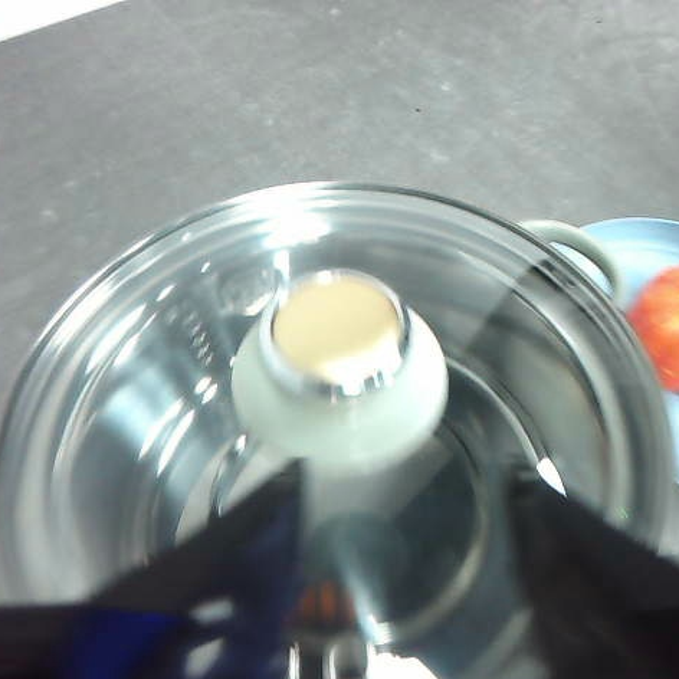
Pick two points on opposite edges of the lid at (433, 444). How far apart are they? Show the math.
True size ≈ 24.7 cm
Edge pixels: (32, 354), (668, 497)
Size in pixels = √((668 - 32)² + (497 - 354)²) = 652 px
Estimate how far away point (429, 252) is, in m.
0.304
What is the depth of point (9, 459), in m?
0.233
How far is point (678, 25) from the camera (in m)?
0.664
